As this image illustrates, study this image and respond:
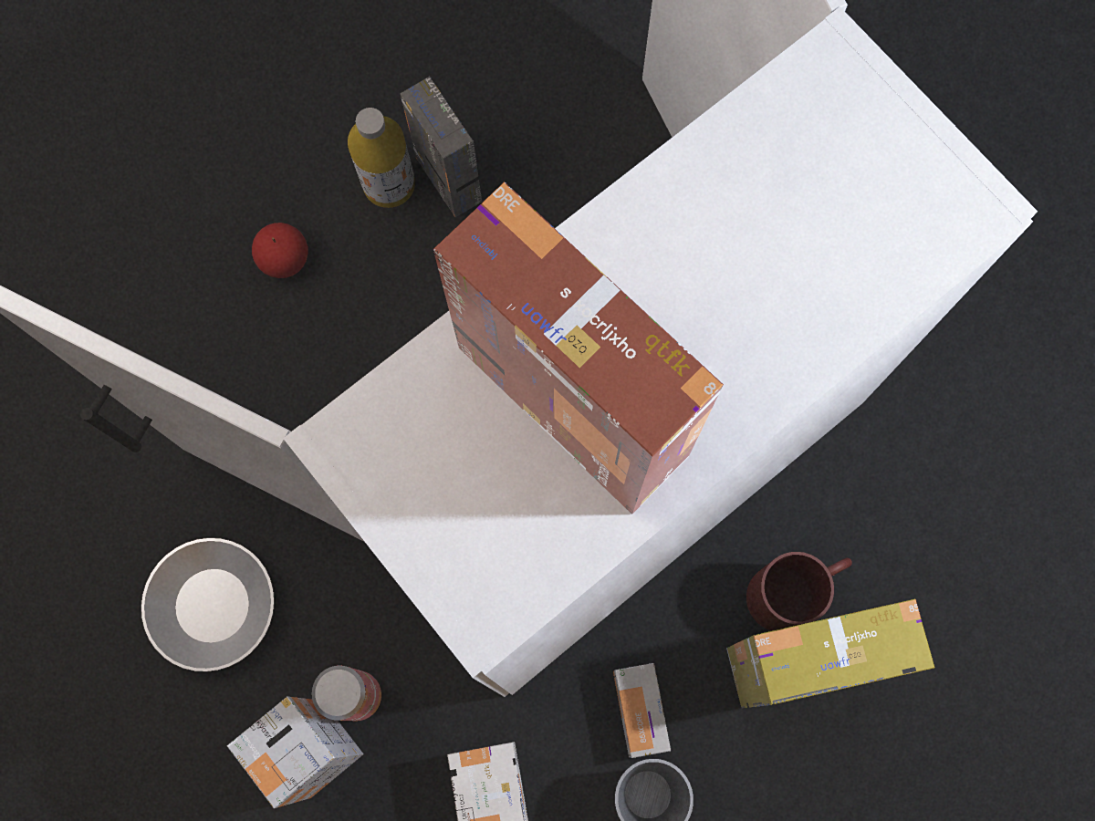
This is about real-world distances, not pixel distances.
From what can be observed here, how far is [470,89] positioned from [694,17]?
0.37 m

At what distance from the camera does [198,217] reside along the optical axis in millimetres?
1591

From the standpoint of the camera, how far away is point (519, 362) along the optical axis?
82.6 centimetres

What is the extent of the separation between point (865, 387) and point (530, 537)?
480 mm

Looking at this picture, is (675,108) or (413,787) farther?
(675,108)

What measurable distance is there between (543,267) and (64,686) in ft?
3.14

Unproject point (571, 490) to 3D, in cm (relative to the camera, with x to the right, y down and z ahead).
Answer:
(1.7, 5.6, 94.0)

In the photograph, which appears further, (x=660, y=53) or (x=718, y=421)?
(x=660, y=53)

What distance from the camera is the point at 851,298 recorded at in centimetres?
97.1

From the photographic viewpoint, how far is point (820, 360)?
96.1 cm

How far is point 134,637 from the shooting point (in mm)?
1479

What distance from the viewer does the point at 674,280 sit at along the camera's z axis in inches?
38.39

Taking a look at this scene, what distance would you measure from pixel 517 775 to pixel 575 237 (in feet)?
2.08

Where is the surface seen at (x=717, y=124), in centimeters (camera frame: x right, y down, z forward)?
(12.6, -21.2, 100.3)

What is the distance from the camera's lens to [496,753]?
1.38 meters

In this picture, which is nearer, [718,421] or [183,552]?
[718,421]

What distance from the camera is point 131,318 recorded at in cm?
156.3
